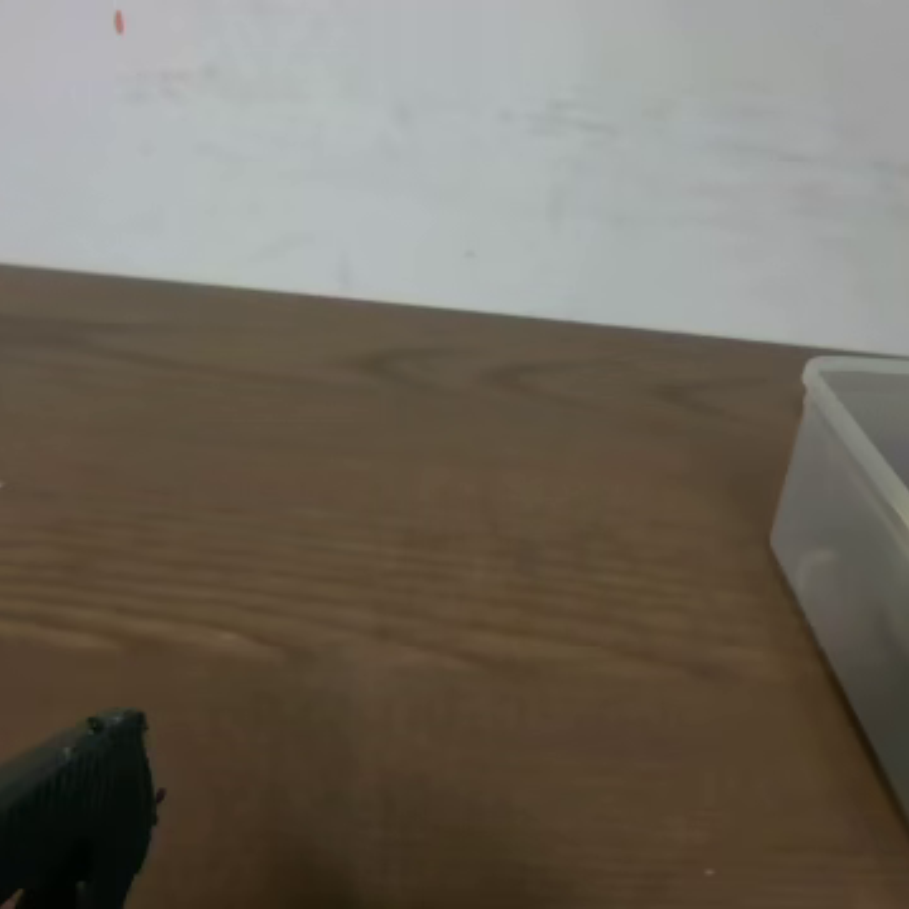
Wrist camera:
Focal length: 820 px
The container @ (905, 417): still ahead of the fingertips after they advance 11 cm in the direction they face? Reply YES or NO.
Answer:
YES
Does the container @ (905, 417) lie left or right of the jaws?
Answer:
right
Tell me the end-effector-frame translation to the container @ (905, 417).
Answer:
right: 17.6 cm / down: 7.9 cm / forward: 27.9 cm
